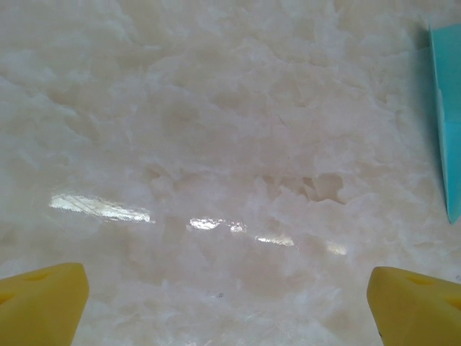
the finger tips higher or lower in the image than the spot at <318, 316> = higher
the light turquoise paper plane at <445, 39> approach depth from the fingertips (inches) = 9.9
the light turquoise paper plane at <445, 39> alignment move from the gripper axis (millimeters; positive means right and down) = 223, -71
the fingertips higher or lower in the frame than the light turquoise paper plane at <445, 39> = lower
